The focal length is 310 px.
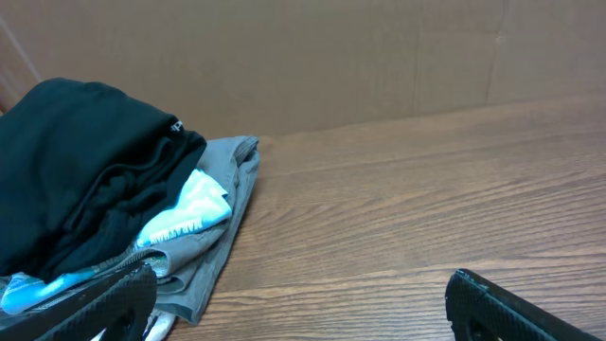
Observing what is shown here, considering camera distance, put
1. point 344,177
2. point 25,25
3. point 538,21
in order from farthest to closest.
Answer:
point 538,21 > point 25,25 > point 344,177

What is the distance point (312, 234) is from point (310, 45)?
0.34 m

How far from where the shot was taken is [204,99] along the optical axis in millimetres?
575

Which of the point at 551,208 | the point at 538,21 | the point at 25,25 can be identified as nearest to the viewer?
the point at 551,208

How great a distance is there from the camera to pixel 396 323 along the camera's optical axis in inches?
9.96

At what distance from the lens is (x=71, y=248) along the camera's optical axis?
24.6 cm

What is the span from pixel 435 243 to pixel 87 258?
12.54 inches

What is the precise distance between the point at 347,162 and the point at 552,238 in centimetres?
27.2

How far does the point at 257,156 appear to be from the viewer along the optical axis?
42.3 cm

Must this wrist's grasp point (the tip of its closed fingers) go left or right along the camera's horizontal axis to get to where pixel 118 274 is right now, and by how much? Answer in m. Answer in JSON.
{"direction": "left", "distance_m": 0.048}

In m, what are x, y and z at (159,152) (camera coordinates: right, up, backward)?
(-0.148, 0.019, -0.314)

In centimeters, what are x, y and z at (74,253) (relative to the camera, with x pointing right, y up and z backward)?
(-18.5, -6.6, -24.5)

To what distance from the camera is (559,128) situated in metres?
0.49

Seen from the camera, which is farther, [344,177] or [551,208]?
[344,177]

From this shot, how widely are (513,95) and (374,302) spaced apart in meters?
0.55

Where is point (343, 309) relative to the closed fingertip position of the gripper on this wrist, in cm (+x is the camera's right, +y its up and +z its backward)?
(3.5, -8.8, -17.5)

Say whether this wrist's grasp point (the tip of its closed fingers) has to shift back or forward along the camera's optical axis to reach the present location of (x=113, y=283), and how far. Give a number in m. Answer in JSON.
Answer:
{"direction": "back", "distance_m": 0.019}

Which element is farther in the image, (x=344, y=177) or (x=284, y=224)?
(x=344, y=177)

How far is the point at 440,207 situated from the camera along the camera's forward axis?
368 mm

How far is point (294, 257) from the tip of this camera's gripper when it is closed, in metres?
0.24

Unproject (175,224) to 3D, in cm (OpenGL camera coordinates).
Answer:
(-12.2, -5.1, -29.1)

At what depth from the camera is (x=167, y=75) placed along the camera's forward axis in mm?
547

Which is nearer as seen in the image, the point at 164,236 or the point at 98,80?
the point at 164,236

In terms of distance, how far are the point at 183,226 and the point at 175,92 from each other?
357mm

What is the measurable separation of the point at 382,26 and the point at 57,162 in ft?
1.61

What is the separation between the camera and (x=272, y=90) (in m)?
0.57

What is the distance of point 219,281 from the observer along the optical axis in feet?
1.04
